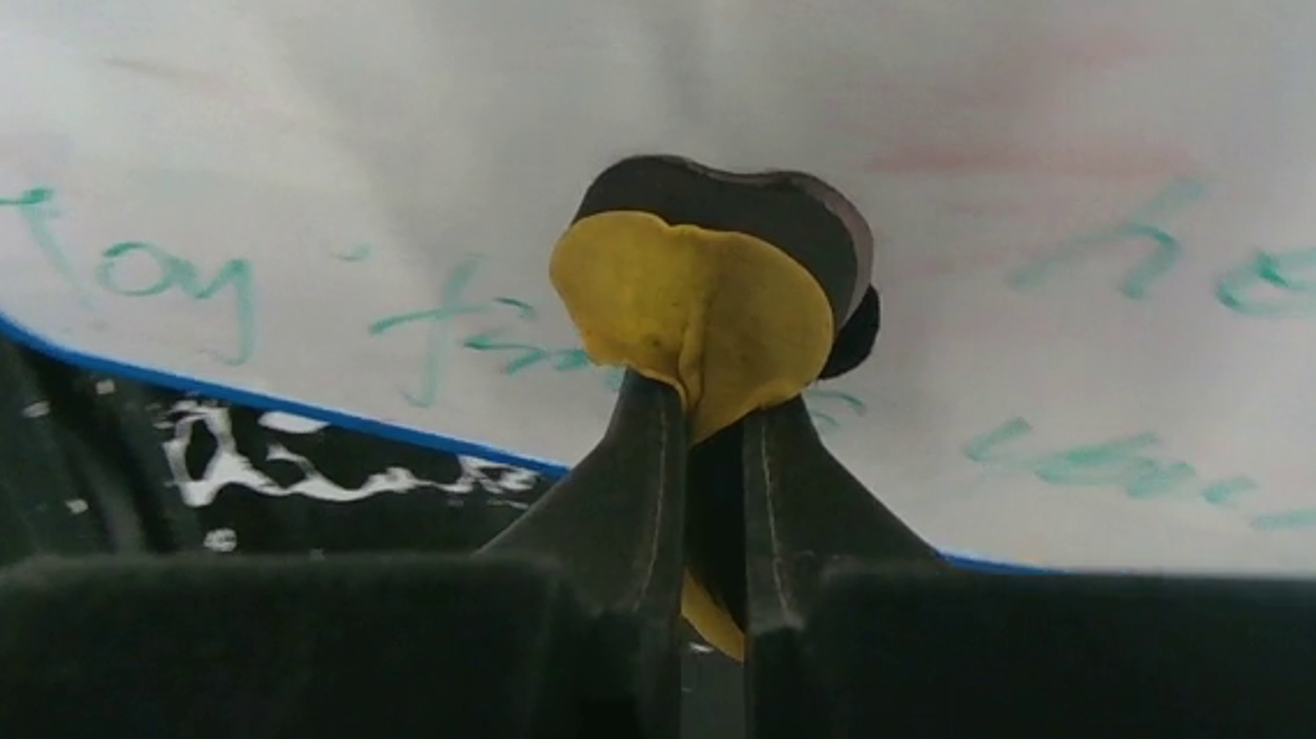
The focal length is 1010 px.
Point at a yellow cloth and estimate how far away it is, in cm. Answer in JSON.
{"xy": [693, 304], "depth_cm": 11.6}
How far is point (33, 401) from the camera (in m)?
0.240
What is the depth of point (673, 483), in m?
0.097
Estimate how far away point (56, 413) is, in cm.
24.2
